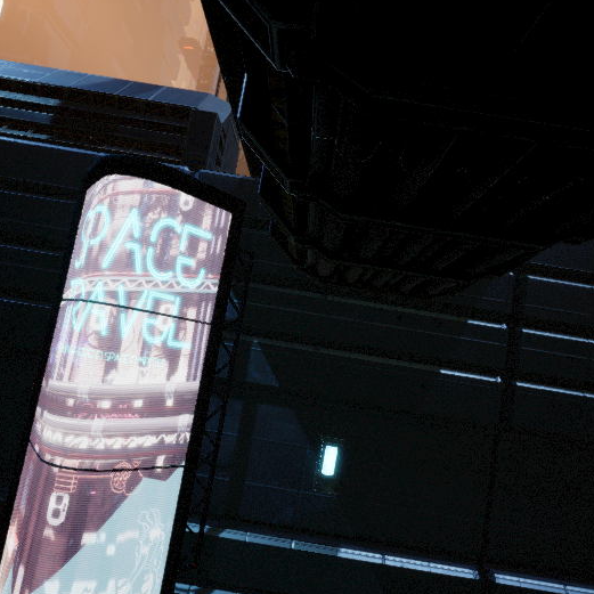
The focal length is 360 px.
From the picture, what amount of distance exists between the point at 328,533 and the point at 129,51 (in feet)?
119

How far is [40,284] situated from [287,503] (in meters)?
5.64

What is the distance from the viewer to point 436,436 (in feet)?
19.9

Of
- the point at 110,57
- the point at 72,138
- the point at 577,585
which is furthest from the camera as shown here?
the point at 110,57

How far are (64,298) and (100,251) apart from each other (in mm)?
1071

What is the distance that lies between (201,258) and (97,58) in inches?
1110

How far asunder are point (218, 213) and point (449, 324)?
14.7ft

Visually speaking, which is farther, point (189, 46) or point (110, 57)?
point (189, 46)

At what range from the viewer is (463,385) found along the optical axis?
19.7ft

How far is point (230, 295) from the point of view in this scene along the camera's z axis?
632 centimetres

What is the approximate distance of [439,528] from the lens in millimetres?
5810

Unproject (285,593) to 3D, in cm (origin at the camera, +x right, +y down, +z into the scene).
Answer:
(-18, 475, 551)

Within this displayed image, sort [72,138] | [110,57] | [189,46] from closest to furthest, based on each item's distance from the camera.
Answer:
[72,138]
[110,57]
[189,46]

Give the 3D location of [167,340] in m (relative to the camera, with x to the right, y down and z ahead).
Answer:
(-2.20, 0.76, 6.21)

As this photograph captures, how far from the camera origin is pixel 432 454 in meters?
6.02

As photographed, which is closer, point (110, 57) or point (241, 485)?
point (241, 485)

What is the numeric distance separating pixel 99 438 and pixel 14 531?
6.07 feet

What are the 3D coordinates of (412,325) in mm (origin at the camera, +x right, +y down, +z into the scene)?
(1979, 506, 6186)

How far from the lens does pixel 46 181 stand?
6717mm

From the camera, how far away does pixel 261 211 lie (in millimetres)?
6567

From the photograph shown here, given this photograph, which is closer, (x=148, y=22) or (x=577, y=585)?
(x=577, y=585)

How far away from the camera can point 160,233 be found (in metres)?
6.53

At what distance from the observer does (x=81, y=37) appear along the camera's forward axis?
81.7 ft
